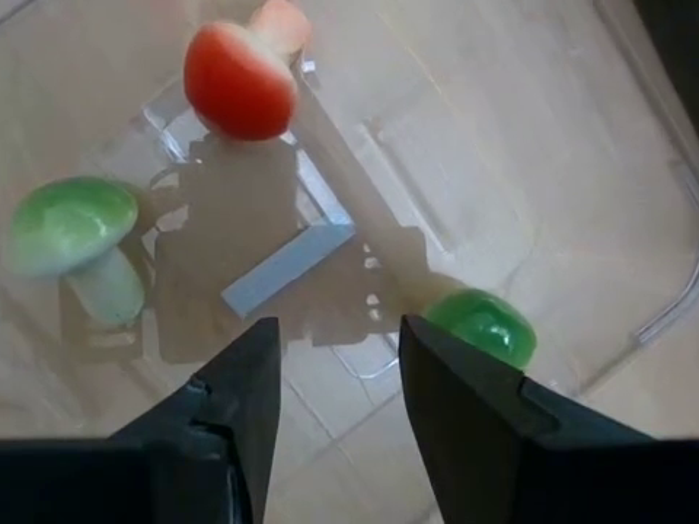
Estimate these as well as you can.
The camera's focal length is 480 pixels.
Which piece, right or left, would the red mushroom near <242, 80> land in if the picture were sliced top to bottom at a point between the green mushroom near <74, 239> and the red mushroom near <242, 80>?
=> right
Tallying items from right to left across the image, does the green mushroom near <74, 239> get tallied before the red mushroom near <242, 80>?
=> no
